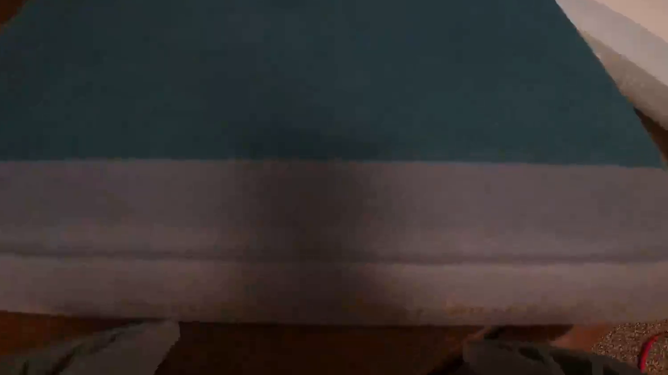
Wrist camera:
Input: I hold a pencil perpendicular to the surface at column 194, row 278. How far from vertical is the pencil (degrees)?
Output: 81 degrees
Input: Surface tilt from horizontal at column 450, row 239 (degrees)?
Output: 13 degrees
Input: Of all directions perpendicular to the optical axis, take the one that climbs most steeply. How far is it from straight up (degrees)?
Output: 49 degrees
